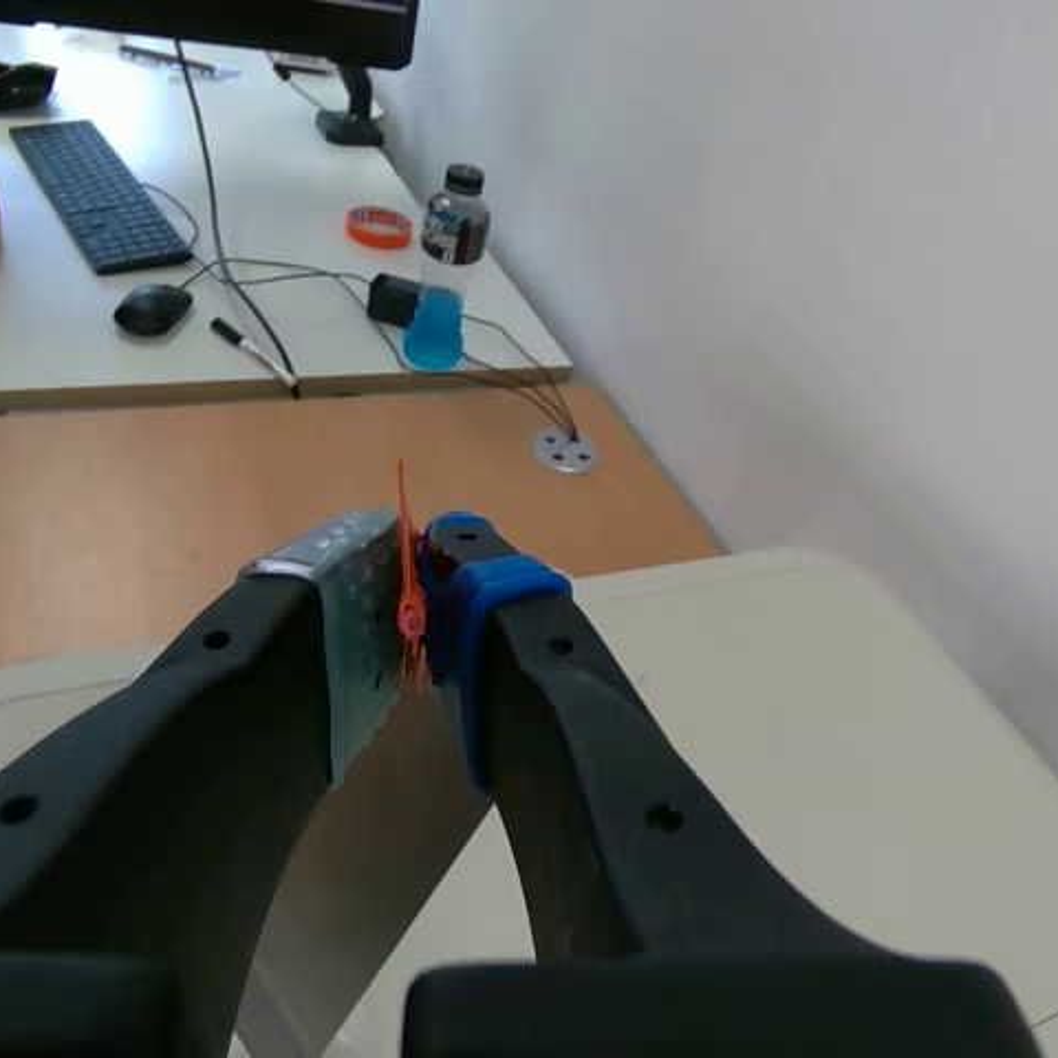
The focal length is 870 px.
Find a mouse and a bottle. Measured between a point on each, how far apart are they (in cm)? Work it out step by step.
Mouse: at (148, 309), depth ~ 89.7 cm
Bottle: at (444, 274), depth ~ 91.8 cm
Gap across the image ~ 31.0 cm
Depth gap = 91.8 - 89.7 = 2.1 cm
Total distance = sqrt(gap across the image**2 + depth gap**2) = sqrt(31.0**2 + 2.1**2) = 31.1 cm
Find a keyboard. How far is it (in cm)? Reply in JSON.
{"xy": [100, 197], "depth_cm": 105.8}
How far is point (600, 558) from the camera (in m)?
0.825
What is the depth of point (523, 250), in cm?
115.2
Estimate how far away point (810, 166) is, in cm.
70.6
